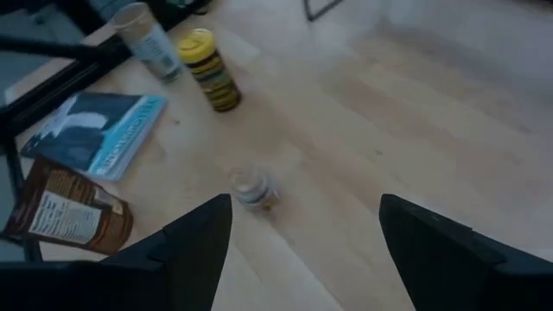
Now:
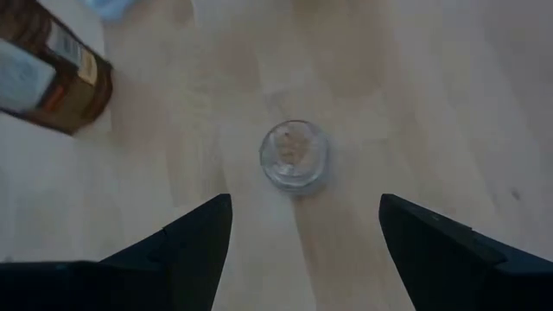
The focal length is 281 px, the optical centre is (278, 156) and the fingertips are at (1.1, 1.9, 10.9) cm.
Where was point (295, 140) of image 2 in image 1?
[243, 173]
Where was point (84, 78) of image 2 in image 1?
[116, 212]
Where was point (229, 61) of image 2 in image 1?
[196, 166]
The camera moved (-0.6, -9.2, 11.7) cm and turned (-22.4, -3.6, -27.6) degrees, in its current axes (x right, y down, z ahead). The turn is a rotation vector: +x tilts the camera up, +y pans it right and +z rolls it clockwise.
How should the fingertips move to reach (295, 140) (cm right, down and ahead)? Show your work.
In image 1: (243, 173)
Lens distortion: small
Without the rotation = (243, 173) rotated by (22.4, 3.6, 27.6) degrees = (282, 49)
Shift in y = 49 - 140 = -91 px
Pixels from centre = 49 - 156 = -107 px
Depth = (focal length × move down - pixels from centre × move ahead) / shift = (281 × (-9.2) - (-107) × 11.7) / (-91) = (-2585.2 - (-1251.9)) / (-91) = -1333.3 / (-91) = 14.7 cm
Right of the camera = (x - centre x) × depth / focal length = (295 - 278) × 14.7 / 281 = 0.9 cm
Down from the camera = (y - centre y) × depth / focal length = (140 - 156) × 14.7 / 281 = -0.8 cm
Offset = (right, down, depth) - fingertips = (0.9, -0.8, 14.7) - (1.1, 1.9, 10.9) = (-0.2, -2.7, 3.8) cm
Between the fingers? no
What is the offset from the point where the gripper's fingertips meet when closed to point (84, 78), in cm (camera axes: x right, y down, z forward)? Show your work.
In image 1: (116, 212)
Lens distortion: small
Without the rotation = (116, 212) rotated by (22.4, 3.6, 27.6) degrees = (150, 25)
Shift in x = 150 - 84 = 66 px
Pixels from centre = 150 - 278 = -128 px
Depth = (focal length × move right - pixels from centre × move ahead) / shift = (281 × (-0.6) - (-128) × 11.7) / 66 = (-168.6 - (-1497.6)) / 66 = 1329 / 66 = 20.1 cm
Right of the camera ≈ -14.1 cm
Down from the camera ≈ -5.7 cm
Offset = (right, down, depth) - fingertips = (-14.1, -5.7, 20.1) - (1.1, 1.9, 10.9) = (-15.2, -7.6, 9.2) cm
Between the fingers? no
